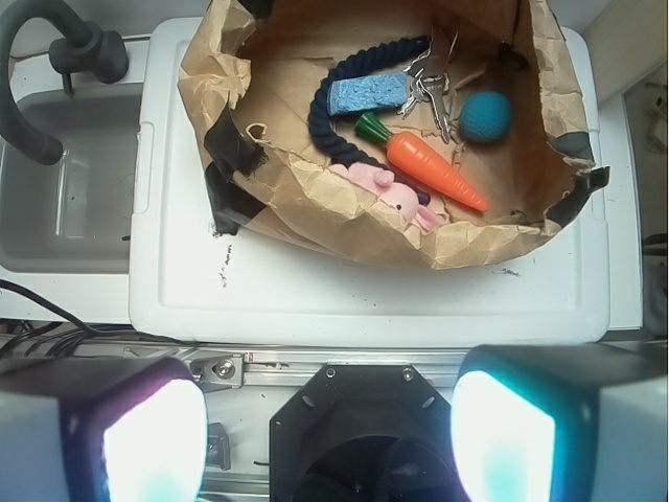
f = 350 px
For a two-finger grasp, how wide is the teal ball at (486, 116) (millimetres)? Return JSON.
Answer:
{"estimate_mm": 41}
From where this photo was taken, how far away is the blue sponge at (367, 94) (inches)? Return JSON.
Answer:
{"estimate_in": 11}
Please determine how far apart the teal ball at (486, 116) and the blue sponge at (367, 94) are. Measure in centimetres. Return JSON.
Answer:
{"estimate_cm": 10}
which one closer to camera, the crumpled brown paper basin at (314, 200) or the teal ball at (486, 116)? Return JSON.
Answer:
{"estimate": "crumpled brown paper basin"}
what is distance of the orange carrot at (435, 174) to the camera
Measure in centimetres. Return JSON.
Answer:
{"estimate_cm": 27}
